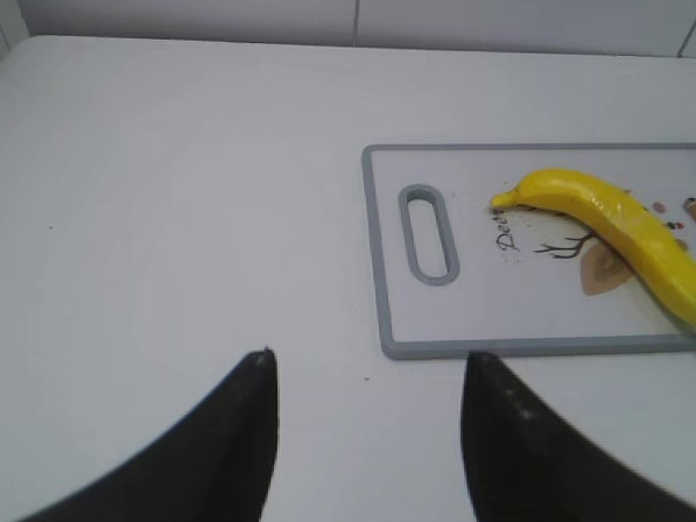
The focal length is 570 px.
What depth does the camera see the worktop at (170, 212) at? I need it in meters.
0.486 m.
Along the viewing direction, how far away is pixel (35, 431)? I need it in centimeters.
36.2 cm.
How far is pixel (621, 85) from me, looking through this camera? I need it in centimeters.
63.2 cm.
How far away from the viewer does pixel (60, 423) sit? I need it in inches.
14.4 in.
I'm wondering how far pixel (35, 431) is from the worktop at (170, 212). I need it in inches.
7.7 in.
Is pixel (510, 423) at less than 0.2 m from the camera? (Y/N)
Y.
